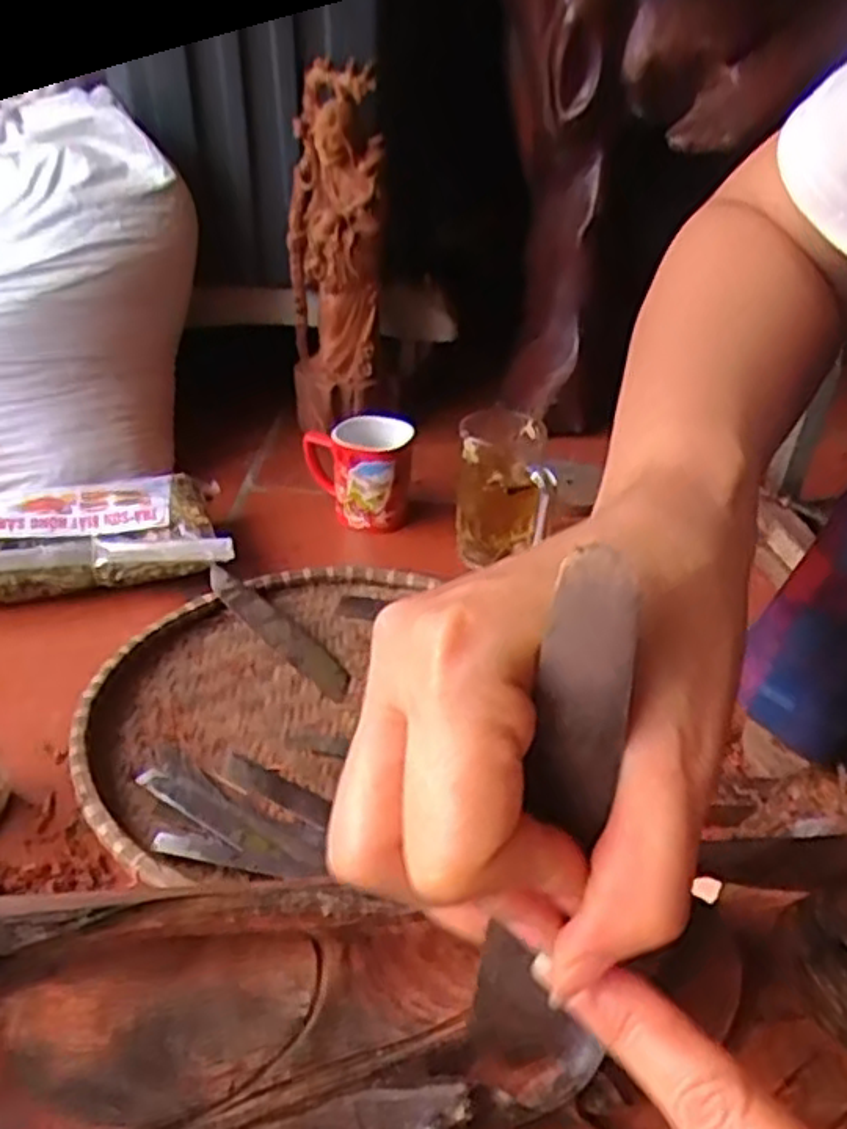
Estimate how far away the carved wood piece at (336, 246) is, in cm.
92.0
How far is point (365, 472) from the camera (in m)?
0.815
